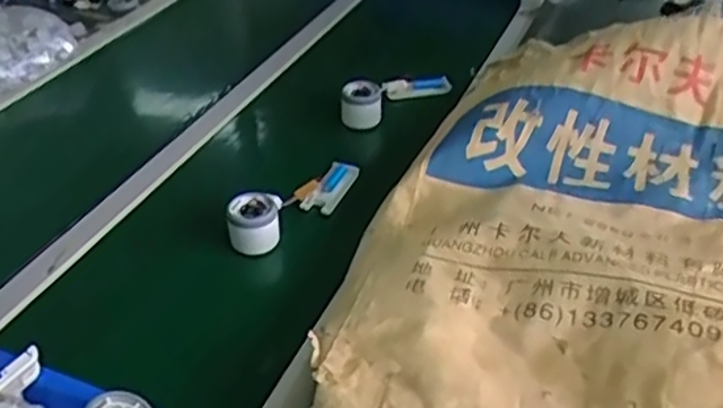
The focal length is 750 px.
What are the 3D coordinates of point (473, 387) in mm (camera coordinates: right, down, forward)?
(91, 148, 610)

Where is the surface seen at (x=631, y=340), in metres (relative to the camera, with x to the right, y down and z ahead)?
(0.224, 0.113, 0.627)

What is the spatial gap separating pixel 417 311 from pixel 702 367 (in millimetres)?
233

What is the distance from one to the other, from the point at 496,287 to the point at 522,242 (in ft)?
0.20

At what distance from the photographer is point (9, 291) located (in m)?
0.86

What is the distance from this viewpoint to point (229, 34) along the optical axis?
1.78 metres

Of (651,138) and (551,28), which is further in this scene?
(551,28)

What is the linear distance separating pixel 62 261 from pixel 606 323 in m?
0.61

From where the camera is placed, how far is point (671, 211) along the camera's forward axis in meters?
0.79

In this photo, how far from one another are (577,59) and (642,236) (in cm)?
25.0

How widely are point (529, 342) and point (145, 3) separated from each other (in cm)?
111.9

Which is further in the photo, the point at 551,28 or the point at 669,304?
the point at 551,28

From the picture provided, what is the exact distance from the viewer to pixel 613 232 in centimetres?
75.7

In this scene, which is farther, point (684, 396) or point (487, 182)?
point (487, 182)

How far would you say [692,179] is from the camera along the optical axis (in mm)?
835

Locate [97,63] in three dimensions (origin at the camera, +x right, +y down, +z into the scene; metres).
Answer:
(-0.453, -0.241, 1.297)

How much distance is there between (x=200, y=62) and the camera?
74.23 inches

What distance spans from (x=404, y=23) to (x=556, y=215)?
31.86 inches

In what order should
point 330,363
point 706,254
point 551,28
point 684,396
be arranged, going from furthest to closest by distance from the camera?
point 551,28, point 706,254, point 330,363, point 684,396

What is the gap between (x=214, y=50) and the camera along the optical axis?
6.035 feet

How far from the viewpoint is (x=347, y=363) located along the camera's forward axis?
639 millimetres

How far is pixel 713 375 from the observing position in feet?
1.93

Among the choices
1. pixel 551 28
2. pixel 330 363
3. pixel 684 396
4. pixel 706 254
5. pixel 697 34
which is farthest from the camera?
pixel 551 28
